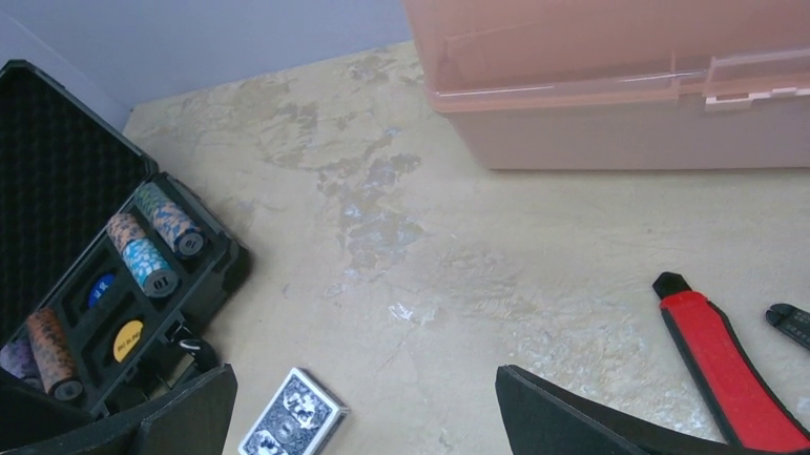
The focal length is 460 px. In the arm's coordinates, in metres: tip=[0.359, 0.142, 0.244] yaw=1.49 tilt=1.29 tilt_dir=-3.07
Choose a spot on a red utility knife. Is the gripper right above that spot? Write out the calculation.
Red utility knife: pixel (759, 426)
Going straight down, the gripper lands at: (513, 448)
Offset right in the image ~ 0.142 m
Offset up in the image ~ 0.000 m
Image right, in the arm's axes = (cos(yaw), sin(yaw)) = (cos(1.49), sin(1.49)) = (0.081, 0.997)
Image up, in the arm's axes = (-sin(yaw), cos(yaw)) = (-0.997, 0.081)
Move = offset right * image right + offset up * image up = 0.142 * (0.081, 0.997) + 0.000 * (-0.997, 0.081) = (0.012, 0.142) m
Goal = tip + move = (0.359, 0.142) + (0.012, 0.142) = (0.371, 0.284) m
Distance to move = sqrt(0.012**2 + 0.142**2) = 0.143 m
Lined up (within 0.02 m)? 0.143 >= 0.02, so no
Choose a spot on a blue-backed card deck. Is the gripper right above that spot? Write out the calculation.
Blue-backed card deck: pixel (297, 422)
Going straight down, the gripper lands at: (513, 448)
Offset right in the image ~ -0.174 m
Offset up in the image ~ 0.030 m
Image right, in the arm's axes = (cos(yaw), sin(yaw)) = (cos(1.49), sin(1.49)) = (0.081, 0.997)
Image up, in the arm's axes = (-sin(yaw), cos(yaw)) = (-0.997, 0.081)
Move = offset right * image right + offset up * image up = -0.174 * (0.081, 0.997) + 0.030 * (-0.997, 0.081) = (-0.044, -0.171) m
Goal = tip + move = (0.359, 0.142) + (-0.044, -0.171) = (0.315, -0.029) m
Distance to move = sqrt((-0.044)**2 + (-0.171)**2) = 0.177 m
Lined up (within 0.02 m)? 0.177 >= 0.02, so no
